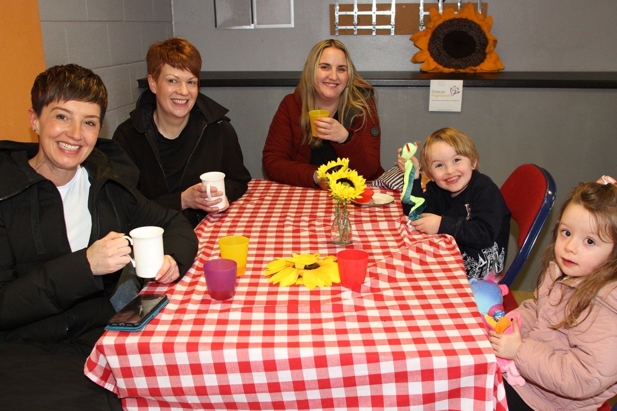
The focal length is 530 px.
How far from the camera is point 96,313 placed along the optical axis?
1.60m

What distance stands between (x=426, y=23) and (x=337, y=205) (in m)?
2.35

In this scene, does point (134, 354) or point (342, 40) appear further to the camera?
point (342, 40)

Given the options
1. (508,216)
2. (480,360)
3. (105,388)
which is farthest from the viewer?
(508,216)

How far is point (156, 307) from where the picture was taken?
4.29 ft

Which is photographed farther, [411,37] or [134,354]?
[411,37]

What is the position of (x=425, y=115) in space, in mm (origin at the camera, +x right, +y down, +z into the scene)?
(713, -551, 3256)

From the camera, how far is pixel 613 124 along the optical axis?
3.13m

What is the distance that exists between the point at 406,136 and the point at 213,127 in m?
1.39

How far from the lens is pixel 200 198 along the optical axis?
198cm

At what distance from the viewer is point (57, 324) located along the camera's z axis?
1496 mm

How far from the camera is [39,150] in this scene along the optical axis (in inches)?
62.7

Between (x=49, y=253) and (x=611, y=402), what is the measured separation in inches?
93.9

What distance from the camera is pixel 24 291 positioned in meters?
1.32

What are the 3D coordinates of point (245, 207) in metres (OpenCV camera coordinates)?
(-0.25, 0.01, 2.12)

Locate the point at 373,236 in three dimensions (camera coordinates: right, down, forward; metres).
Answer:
(0.22, 0.10, 1.79)

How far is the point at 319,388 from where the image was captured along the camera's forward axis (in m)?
1.15

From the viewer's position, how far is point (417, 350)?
1.14 meters

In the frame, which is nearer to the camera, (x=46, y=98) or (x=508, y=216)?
(x=46, y=98)

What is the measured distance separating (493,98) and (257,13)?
1695 mm

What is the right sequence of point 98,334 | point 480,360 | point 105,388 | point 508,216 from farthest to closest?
1. point 508,216
2. point 98,334
3. point 105,388
4. point 480,360

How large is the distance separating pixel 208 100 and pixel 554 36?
2.40m

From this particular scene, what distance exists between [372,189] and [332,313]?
1070mm
